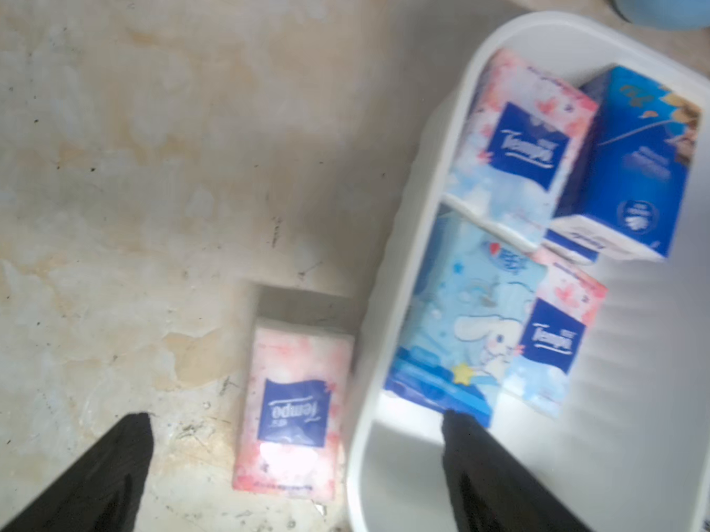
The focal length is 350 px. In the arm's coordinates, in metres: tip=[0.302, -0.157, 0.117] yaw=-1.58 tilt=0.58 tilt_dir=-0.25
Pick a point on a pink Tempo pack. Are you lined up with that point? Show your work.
Pink Tempo pack: pixel (289, 438)
Where the gripper would land: (281, 357)
Gap right in the picture ≈ 0.004 m
Gap up in the picture ≈ -0.036 m
Picture right, in the arm's axes = (cos(yaw), sin(yaw)) = (cos(-1.58), sin(-1.58)) = (-0.009, -1.000)
Picture up, in the arm's axes = (-sin(yaw), cos(yaw)) = (1.000, -0.009)
Move = gap right · picture right + gap up · picture up = 0.004 · (-0.009, -1.000) + (-0.036) · (1.000, -0.009) = (-0.036, -0.004) m
New position = tip + move = (0.302, -0.157) + (-0.036, -0.004) = (0.266, -0.161) m
Distance to move = √((-0.036)² + (-0.004)²) = 0.036 m
Lined up (within 0.02 m)? 0.036 ≥ 0.02, so no
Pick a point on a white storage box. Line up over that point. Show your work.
White storage box: pixel (626, 458)
Where the gripper would land: (281, 357)
Gap right in the picture ≈ 0.181 m
Gap up in the picture ≈ -0.052 m
Picture right, in the arm's axes = (cos(yaw), sin(yaw)) = (cos(-1.58), sin(-1.58)) = (-0.009, -1.000)
Picture up, in the arm's axes = (-sin(yaw), cos(yaw)) = (1.000, -0.009)
Move = gap right · picture right + gap up · picture up = 0.181 · (-0.009, -1.000) + (-0.052) · (1.000, -0.009) = (-0.054, -0.181) m
New position = tip + move = (0.302, -0.157) + (-0.054, -0.181) = (0.248, -0.338) m
Distance to move = √((-0.054)² + (-0.181)²) = 0.189 m
Lined up before the move (within 0.02 m)? 0.189 ≥ 0.02, so no
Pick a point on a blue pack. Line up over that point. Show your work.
Blue pack: pixel (475, 289)
Where the gripper would land: (281, 357)
Gap right in the picture ≈ 0.079 m
Gap up in the picture ≈ 0.033 m
Picture right, in the arm's axes = (cos(yaw), sin(yaw)) = (cos(-1.58), sin(-1.58)) = (-0.009, -1.000)
Picture up, in the arm's axes = (-sin(yaw), cos(yaw)) = (1.000, -0.009)
Move = gap right · picture right + gap up · picture up = 0.079 · (-0.009, -1.000) + 0.033 · (1.000, -0.009) = (0.032, -0.079) m
New position = tip + move = (0.302, -0.157) + (0.032, -0.079) = (0.334, -0.236) m
Distance to move = √(0.032² + (-0.079)²) = 0.085 m
Lined up before the move (within 0.02 m)? 0.085 ≥ 0.02, so no
